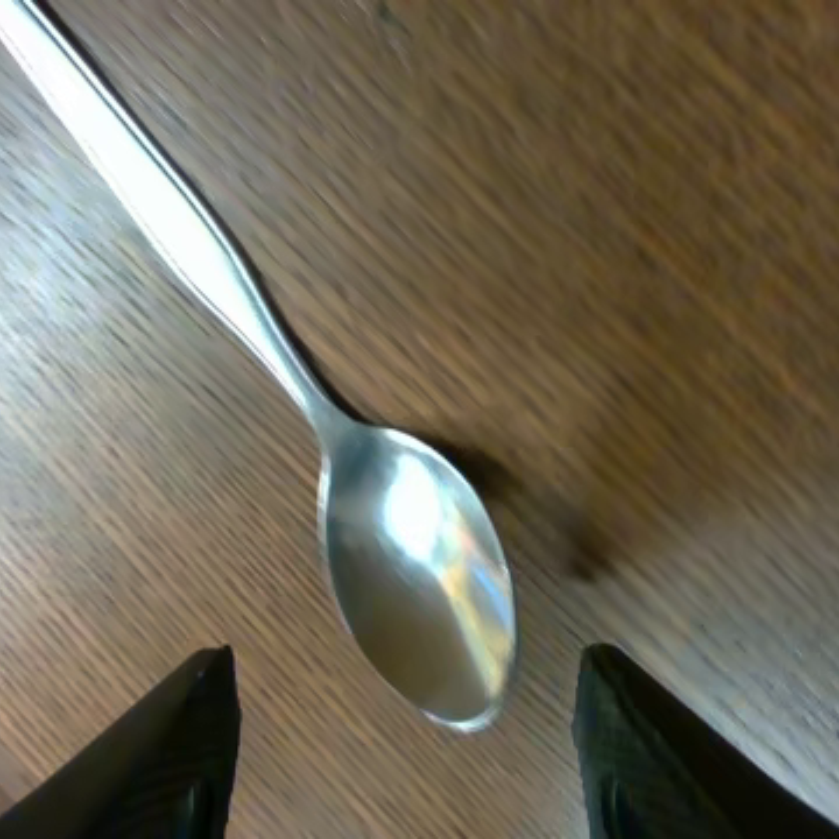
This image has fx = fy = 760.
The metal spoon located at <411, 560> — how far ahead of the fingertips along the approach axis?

17 millimeters

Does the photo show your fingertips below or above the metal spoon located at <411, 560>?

below

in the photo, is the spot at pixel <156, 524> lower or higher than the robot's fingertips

higher

